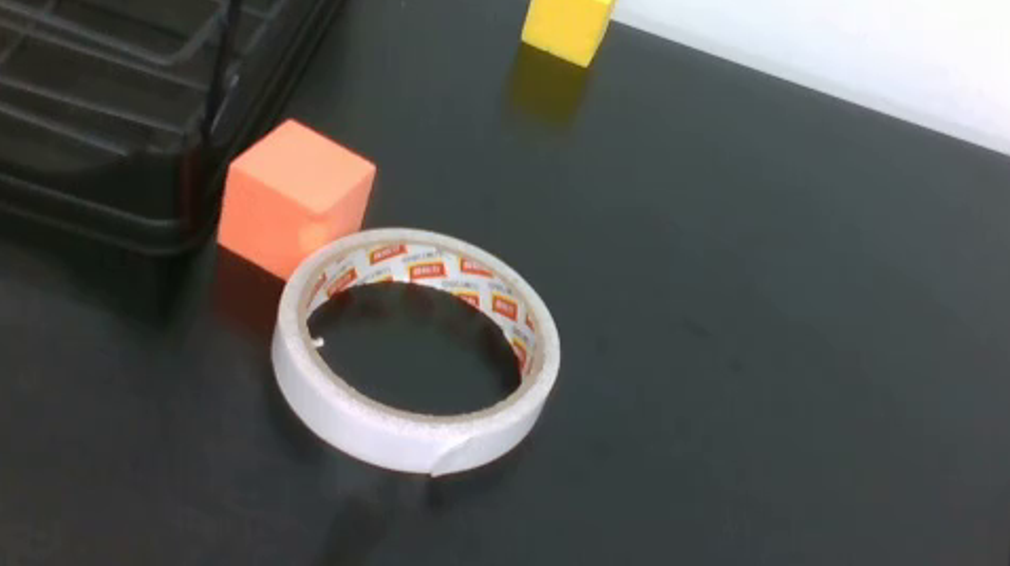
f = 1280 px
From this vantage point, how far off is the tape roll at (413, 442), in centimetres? 40.0 centimetres
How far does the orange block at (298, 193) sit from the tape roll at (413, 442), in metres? 0.097 metres
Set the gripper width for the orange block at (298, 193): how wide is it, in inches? 1.9 inches
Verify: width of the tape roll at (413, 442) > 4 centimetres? yes
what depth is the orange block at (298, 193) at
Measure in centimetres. 43.4 centimetres
